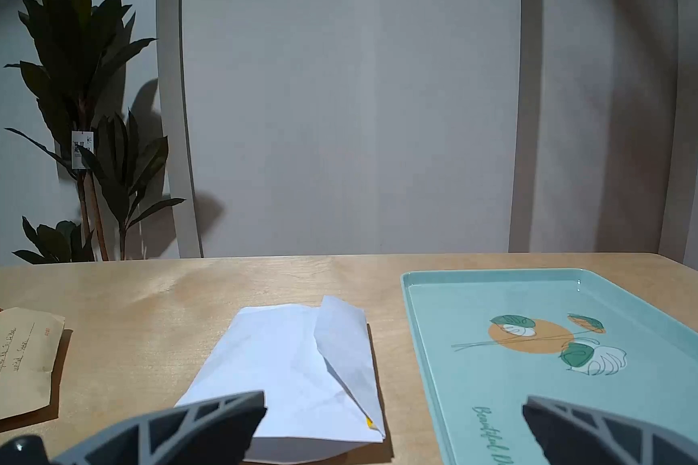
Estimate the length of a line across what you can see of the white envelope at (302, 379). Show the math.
Actual size ≈ 12.1 cm
Edge pixels: (180, 399), (373, 369)
Size in pixels = √((373 − 180)² + (399 − 369)²) = 195 px
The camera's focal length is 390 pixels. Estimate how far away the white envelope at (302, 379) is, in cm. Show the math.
Distance from the camera = focal length × actual size ÷ size in pixels = 390 × 12.1 ÷ 195 = 24.2 cm
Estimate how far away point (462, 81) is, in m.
1.342
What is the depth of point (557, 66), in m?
1.507
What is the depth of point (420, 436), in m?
0.224
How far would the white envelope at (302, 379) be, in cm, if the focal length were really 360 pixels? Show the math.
Distance from the camera = focal length × actual size ÷ size in pixels = 360 × 12.1 ÷ 195 = 22.3 cm
